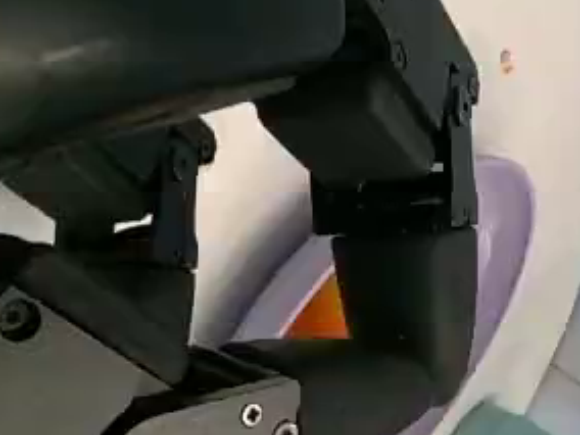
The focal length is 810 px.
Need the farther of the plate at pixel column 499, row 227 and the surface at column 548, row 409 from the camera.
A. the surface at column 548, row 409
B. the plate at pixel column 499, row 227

A

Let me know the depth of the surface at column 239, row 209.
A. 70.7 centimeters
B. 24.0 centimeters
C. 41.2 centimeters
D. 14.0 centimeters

B

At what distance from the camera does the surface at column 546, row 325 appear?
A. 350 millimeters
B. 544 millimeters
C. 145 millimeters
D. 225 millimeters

B

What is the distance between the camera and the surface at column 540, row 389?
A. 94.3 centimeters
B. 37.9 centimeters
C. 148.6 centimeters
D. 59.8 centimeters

D

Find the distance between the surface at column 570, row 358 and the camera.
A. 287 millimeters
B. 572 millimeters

B

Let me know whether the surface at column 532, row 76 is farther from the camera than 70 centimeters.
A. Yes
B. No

B

